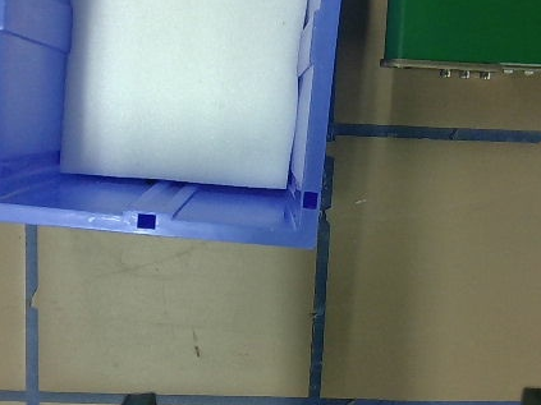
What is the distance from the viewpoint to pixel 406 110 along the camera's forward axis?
48.3cm

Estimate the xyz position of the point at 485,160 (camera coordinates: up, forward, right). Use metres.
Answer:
(0.035, 0.490, 0.180)

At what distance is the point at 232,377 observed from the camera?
1.720 feet

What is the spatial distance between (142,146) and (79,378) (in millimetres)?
221

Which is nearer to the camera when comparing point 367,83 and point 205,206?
point 205,206

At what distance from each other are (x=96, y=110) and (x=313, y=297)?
23.5 centimetres

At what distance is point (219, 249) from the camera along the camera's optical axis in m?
0.505

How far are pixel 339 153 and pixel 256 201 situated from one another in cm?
9.2

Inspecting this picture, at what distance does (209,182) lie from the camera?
456 millimetres

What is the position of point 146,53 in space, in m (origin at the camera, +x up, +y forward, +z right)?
(0.112, 0.443, -0.092)

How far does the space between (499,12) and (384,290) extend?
0.242 metres

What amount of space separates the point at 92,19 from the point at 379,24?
8.71 inches

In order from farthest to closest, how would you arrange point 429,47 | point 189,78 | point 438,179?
point 438,179 > point 189,78 > point 429,47

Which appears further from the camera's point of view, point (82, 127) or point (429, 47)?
point (82, 127)

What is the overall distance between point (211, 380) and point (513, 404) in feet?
0.889

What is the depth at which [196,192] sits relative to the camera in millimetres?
446

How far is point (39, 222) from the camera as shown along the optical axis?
0.367 m

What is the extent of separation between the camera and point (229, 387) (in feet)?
1.726

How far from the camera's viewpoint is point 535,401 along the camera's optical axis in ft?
0.431

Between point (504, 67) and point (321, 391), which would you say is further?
point (321, 391)

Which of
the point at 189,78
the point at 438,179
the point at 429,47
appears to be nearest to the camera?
the point at 429,47

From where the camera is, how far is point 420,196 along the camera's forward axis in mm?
496

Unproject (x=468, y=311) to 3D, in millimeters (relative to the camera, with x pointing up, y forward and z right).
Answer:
(-95, 513, 173)
